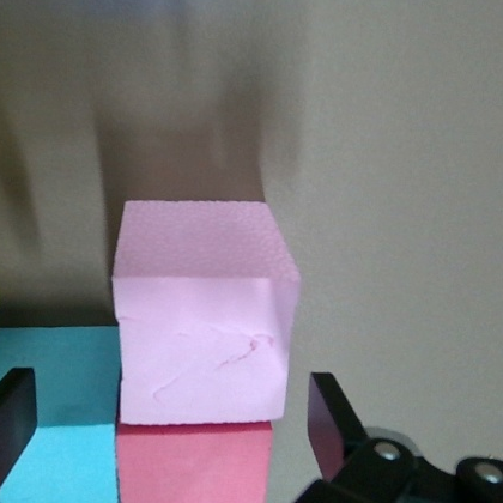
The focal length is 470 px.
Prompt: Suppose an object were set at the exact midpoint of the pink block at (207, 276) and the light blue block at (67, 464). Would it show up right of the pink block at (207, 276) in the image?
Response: no

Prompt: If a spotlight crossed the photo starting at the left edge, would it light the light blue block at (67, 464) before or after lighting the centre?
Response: before

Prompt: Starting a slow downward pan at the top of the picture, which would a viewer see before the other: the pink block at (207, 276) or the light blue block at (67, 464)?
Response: the pink block

